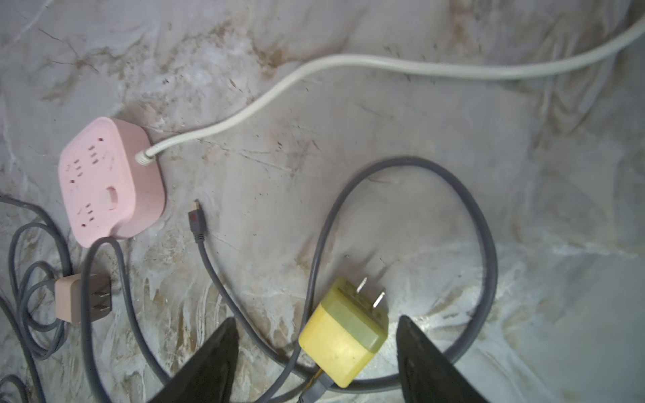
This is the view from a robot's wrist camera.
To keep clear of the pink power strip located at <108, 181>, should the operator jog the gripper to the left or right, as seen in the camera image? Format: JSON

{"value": "right"}

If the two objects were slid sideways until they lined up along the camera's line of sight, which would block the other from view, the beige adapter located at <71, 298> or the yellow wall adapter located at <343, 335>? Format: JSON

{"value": "the yellow wall adapter"}

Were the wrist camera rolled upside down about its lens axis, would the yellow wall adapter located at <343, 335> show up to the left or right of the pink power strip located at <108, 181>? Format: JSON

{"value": "left"}

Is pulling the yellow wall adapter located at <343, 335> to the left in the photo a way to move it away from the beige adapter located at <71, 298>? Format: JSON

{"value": "no"}

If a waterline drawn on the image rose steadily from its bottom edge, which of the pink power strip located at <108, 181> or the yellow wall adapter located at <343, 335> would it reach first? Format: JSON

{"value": "the yellow wall adapter"}

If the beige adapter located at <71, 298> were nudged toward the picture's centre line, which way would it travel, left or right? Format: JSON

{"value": "right"}

